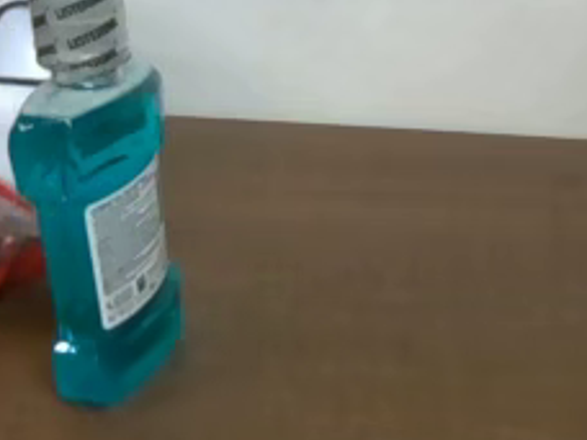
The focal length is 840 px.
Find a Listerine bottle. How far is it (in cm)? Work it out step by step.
Pixel: (88, 135)
Endpoints: (19, 189), (158, 176)
Size in the image = sqrt((158 - 19)^2 + (189 - 176)^2) = 140 px
Physical size ≈ 5.0 cm
Distance from the camera = focal length * physical size / size in the image = 840 * 5.0 / 140 = 30.0 cm
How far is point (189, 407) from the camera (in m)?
0.359
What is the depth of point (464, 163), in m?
0.591
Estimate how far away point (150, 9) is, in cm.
60.0
